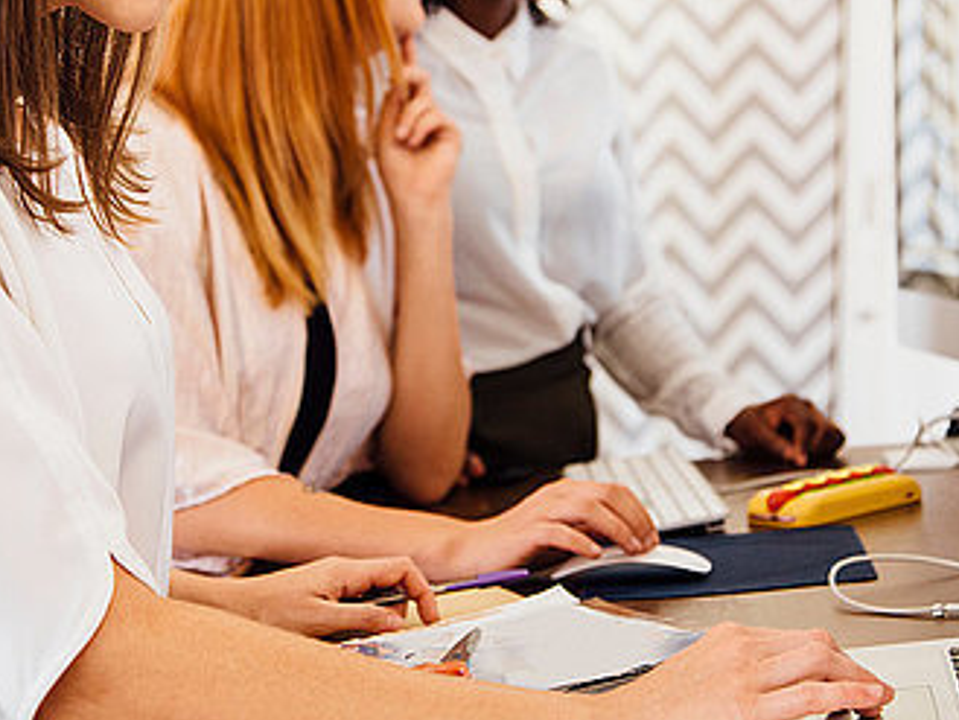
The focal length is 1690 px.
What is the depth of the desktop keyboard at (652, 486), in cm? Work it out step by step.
Opposite edges: (563, 472), (729, 513)
Actual size ≈ 16.1 cm
Apparent size = √((729 - 563)² + (513 - 472)²) = 171 px
Distance = focal length × actual size / apparent size = 1690 × 16.1 / 171 = 159.1 cm
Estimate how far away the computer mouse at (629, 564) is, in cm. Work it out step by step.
Opposite edges: (546, 573), (712, 568)
Actual size ≈ 12.6 cm
Apparent size = √((712 - 546)² + (573 - 568)²) = 166 px
Distance = focal length × actual size / apparent size = 1690 × 12.6 / 166 = 128.3 cm
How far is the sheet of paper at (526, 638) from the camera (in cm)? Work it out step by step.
Opposite edges: (355, 642), (692, 642)
Actual size ≈ 21.0 cm
Apparent size = 692 - 355 = 337 px
Distance = focal length × actual size / apparent size = 1690 × 21.0 / 337 = 105.3 cm
